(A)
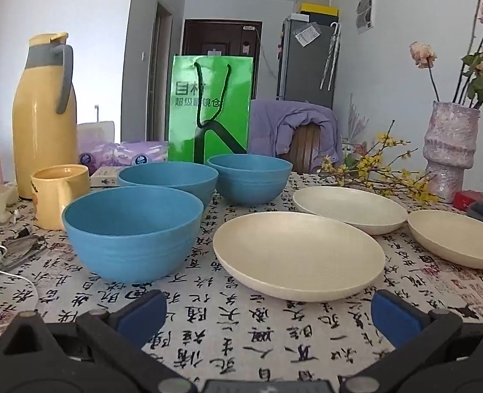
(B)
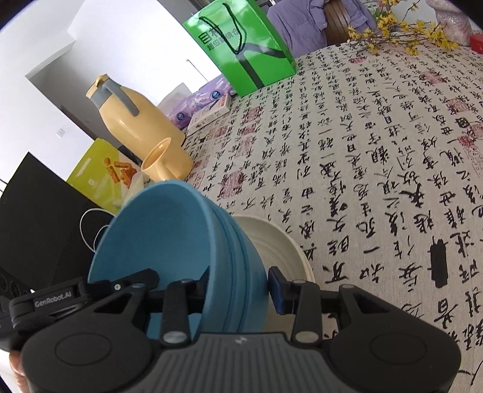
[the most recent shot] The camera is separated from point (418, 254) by 147 millimeters.
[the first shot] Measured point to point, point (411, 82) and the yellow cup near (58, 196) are 1741 millimeters apart.
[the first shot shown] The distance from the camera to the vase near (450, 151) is 619 millimeters.
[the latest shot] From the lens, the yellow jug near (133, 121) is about 481 millimeters away.
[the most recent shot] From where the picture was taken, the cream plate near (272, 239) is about 209 millimeters away.
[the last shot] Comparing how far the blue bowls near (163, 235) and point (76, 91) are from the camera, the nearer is the blue bowls near (163, 235).
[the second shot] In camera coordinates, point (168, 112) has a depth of 629 millimeters.
